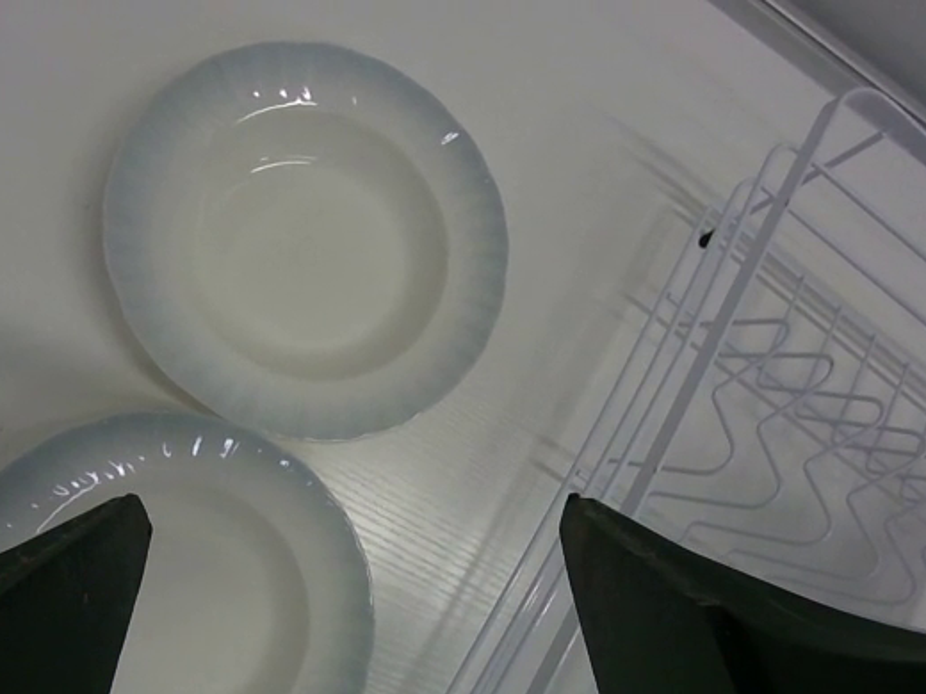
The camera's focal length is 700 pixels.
In the image, the rack located at (770, 431) is, relative to the white bowl located at (307, 223), on the right.
the on-screen vertical direction for getting the rack located at (770, 431) to the white bowl located at (307, 223) is up
